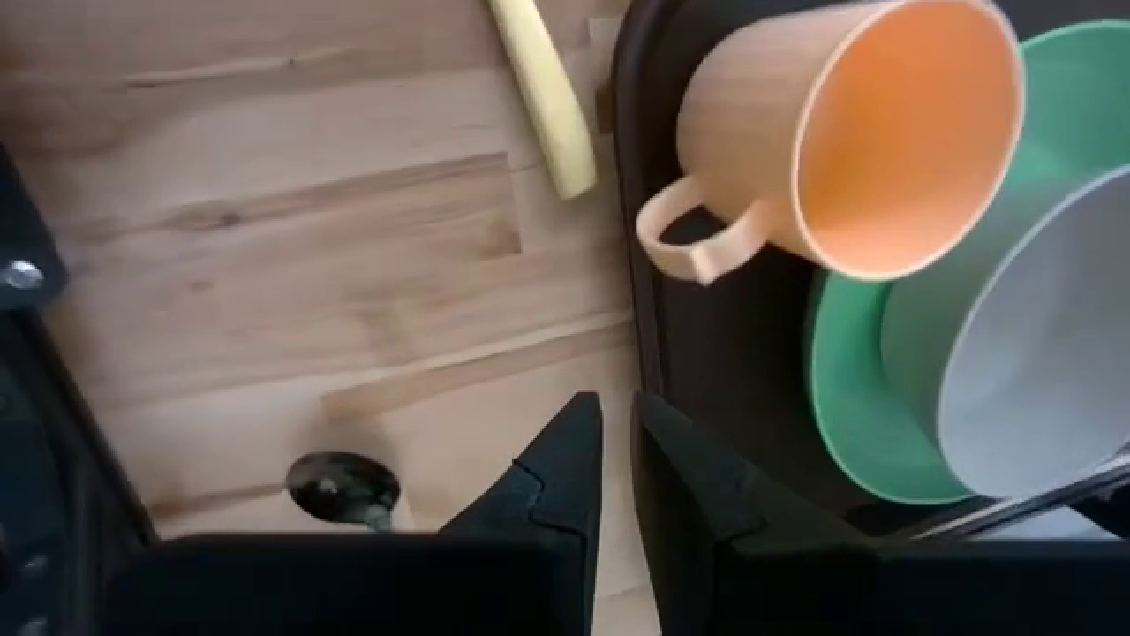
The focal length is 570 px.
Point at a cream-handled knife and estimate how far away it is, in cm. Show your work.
Location: (535, 60)
Endpoints: (524, 101), (570, 84)
Apparent size = sqrt((570 - 524)^2 + (101 - 84)^2) = 49 px
Actual size: about 1.9 cm
Depth = focal length * actual size / apparent size = 570 * 1.9 / 49 = 22.1 cm
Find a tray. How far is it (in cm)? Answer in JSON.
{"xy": [719, 333], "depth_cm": 29.1}
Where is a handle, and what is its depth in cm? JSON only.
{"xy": [696, 262], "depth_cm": 18.4}
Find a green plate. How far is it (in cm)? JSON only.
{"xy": [1077, 131], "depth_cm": 29.7}
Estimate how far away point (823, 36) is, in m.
0.174
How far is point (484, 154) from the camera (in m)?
0.231
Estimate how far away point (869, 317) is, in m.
0.305
